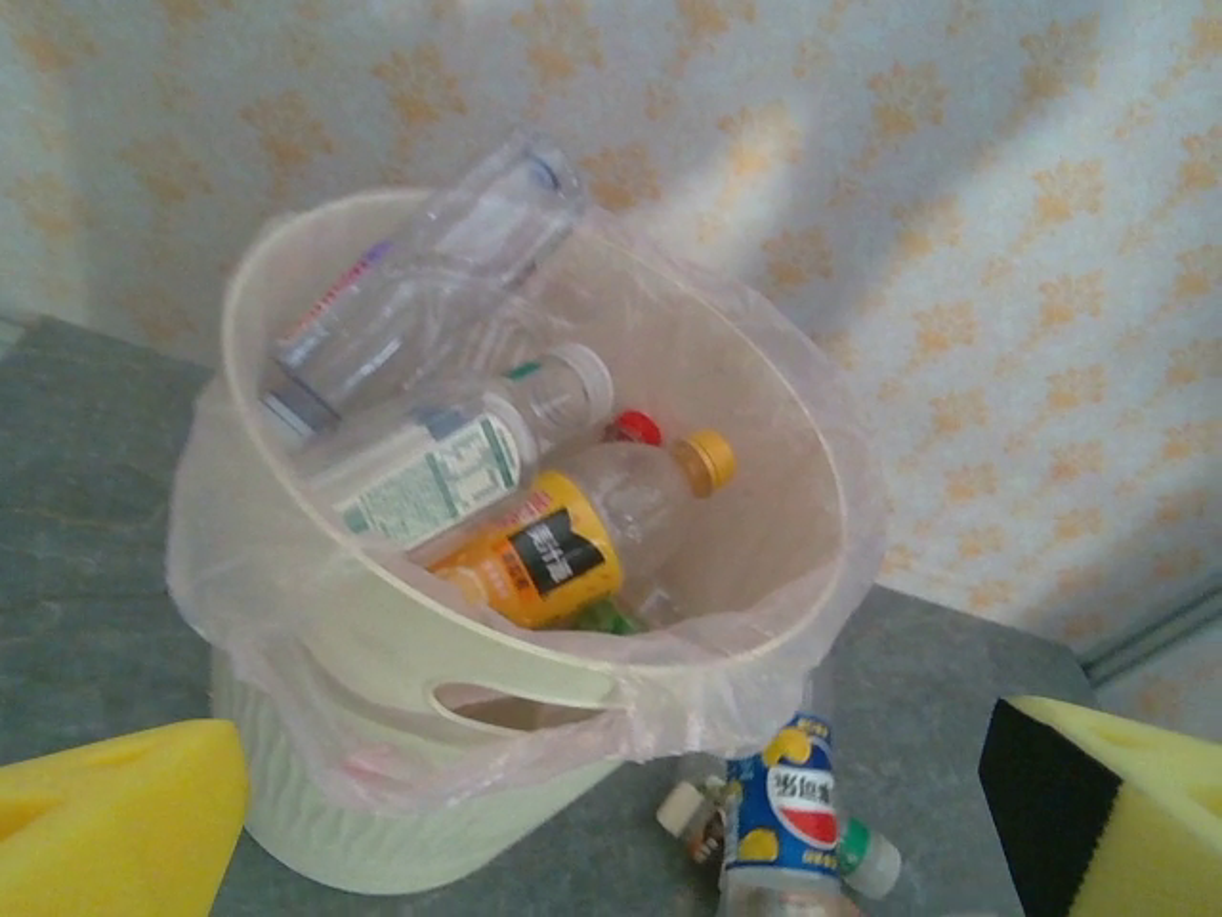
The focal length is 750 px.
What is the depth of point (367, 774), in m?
0.236
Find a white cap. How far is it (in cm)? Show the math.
Pixel: (684, 801)
Edges: (664, 830), (694, 787)
Apparent size = √((694 - 664)² + (830 - 787)²) = 52 px
Real size ≈ 3.3 cm
Depth = focal length × real size / apparent size = 750 × 3.3 / 52 = 47.6 cm
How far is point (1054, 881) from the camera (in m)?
0.080
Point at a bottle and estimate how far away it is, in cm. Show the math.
Pixel: (600, 520)
Edges: (561, 469), (621, 582)
Apparent size = √((621 - 561)² + (582 - 469)²) = 128 px
Real size ≈ 5.5 cm
Depth = focal length × real size / apparent size = 750 × 5.5 / 128 = 32.2 cm
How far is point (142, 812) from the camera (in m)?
0.076
